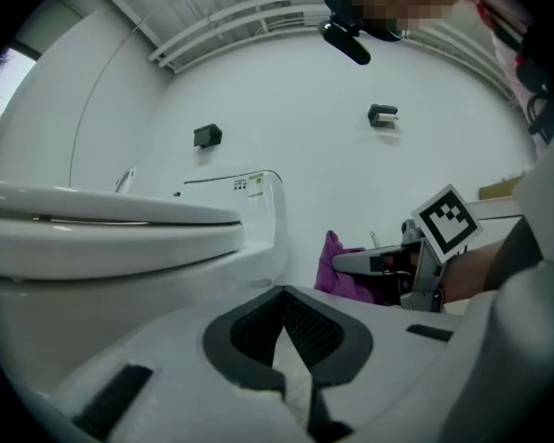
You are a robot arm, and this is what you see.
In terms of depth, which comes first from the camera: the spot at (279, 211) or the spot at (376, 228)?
spot at (279, 211)

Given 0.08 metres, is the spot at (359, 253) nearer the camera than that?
No.

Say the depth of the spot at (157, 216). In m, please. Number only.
0.084

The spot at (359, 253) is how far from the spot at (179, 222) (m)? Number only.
0.210

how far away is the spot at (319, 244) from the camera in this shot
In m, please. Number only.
0.666

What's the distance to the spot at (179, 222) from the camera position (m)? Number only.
0.103

